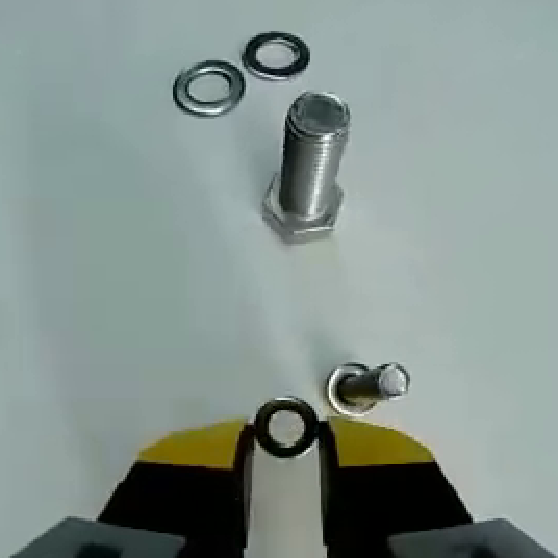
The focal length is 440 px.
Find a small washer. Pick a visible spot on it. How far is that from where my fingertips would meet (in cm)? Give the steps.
Where the fingertips would meet: at (301, 409), depth ≈ 12.8 cm
Small washer: at (261, 42), depth ≈ 22.0 cm
Ahead = object depth − fingertip depth = 22.0 − 12.8 = 9.2 cm
Right of the fingertips ≈ -1.3 cm
Down from the fingertips ≈ -15.5 cm
Straight-line distance = √(ahead² + right² + down²) = √(9.2² + (-1.3)² + (-15.5)²) = 18.1 cm
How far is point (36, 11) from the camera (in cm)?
24.1
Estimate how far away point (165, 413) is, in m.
0.148
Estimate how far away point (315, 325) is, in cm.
16.3
